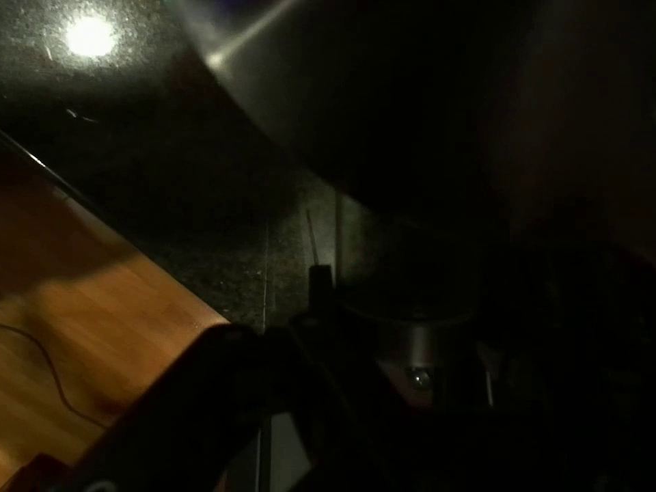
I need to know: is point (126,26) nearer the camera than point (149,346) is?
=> yes
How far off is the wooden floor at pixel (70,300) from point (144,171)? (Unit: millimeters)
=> ~1217 millimeters
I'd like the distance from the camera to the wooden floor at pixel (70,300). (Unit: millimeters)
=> ~1455 millimeters
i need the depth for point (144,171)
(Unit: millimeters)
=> ~425 millimeters
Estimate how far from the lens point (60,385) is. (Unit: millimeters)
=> ~1569 millimeters
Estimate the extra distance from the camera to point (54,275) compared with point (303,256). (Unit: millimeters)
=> ~950 millimeters
